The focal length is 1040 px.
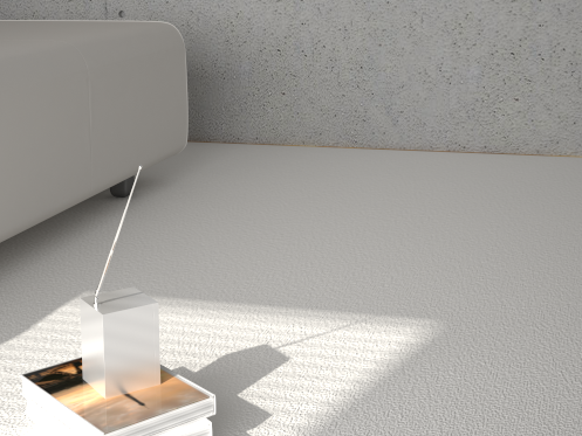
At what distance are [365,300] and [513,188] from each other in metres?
1.12

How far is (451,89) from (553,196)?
2.54 ft

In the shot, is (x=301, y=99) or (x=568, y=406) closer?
(x=568, y=406)

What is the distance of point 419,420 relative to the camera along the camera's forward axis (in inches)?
67.9

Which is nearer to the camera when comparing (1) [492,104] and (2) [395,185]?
(2) [395,185]

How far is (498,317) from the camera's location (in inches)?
85.0

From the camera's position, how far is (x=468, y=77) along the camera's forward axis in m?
3.71

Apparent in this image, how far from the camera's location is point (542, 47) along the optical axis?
3611 mm

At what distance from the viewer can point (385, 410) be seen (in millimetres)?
1760

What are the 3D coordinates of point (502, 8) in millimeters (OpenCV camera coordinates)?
(756, -742, 3614)

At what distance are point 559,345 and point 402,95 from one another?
1920 millimetres

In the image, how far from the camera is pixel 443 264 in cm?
250

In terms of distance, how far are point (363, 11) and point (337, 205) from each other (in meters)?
1.01

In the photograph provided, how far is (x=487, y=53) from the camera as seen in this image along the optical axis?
3671 mm

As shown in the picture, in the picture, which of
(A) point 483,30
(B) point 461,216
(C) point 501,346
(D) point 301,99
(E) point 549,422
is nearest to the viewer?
(E) point 549,422

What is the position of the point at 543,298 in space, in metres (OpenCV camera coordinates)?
(0.54, 0.17, 2.26)

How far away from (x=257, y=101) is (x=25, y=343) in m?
2.05

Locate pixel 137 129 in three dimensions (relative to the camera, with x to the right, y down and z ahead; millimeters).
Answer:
(-448, -260, 3026)

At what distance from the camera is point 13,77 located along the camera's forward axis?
238 centimetres

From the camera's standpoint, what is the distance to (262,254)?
261 cm

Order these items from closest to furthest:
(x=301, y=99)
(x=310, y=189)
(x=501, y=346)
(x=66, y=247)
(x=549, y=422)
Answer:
1. (x=549, y=422)
2. (x=501, y=346)
3. (x=66, y=247)
4. (x=310, y=189)
5. (x=301, y=99)

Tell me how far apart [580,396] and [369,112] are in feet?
7.15

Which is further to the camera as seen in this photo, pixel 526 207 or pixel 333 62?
pixel 333 62
